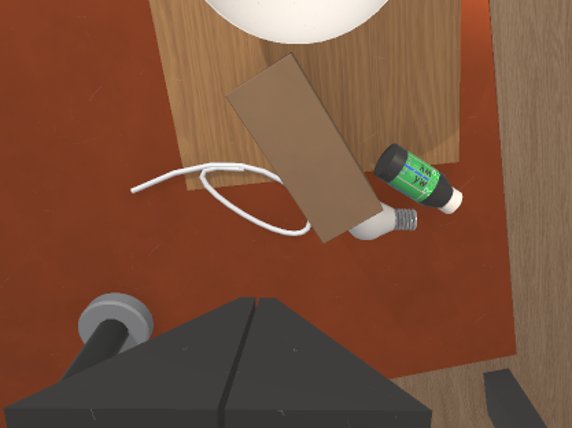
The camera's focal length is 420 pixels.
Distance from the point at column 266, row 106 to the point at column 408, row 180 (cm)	18.4
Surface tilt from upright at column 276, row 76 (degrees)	90
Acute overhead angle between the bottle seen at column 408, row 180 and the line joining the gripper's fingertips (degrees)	31
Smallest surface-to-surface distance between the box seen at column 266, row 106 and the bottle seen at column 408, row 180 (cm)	0.9
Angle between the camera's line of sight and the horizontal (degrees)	68
